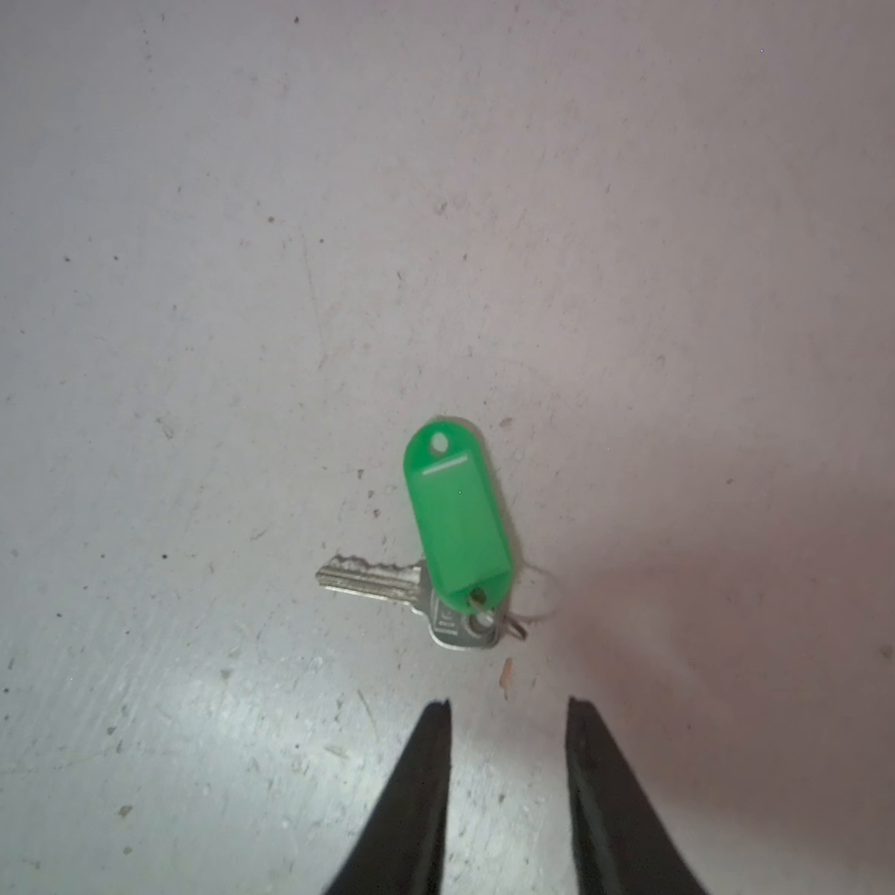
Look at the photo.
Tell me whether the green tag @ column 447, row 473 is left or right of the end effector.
left
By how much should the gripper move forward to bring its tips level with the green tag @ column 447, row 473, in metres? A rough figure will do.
0.06
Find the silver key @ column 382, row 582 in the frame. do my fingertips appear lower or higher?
Lower.
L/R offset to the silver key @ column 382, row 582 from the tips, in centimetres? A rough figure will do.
left by 4
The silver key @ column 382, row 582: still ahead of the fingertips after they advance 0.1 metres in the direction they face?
No.
